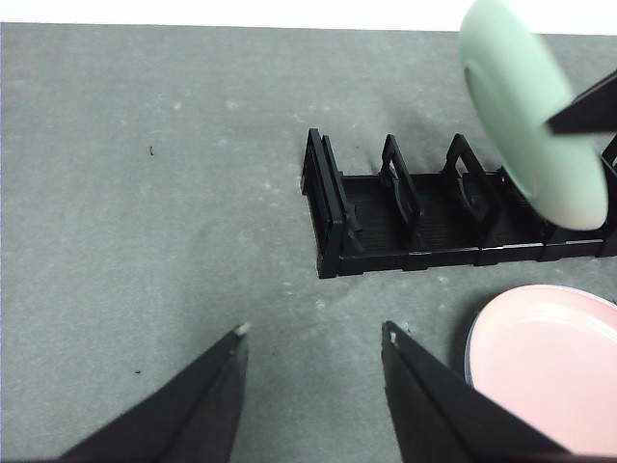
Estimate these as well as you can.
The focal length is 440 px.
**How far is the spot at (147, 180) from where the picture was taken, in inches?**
17.7

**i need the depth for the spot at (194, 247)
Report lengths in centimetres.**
40.5

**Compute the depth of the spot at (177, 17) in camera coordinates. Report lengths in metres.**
0.648

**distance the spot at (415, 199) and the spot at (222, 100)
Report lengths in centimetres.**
30.1

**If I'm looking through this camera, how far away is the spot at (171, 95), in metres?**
0.545

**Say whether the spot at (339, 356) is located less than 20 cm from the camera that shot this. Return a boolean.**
false

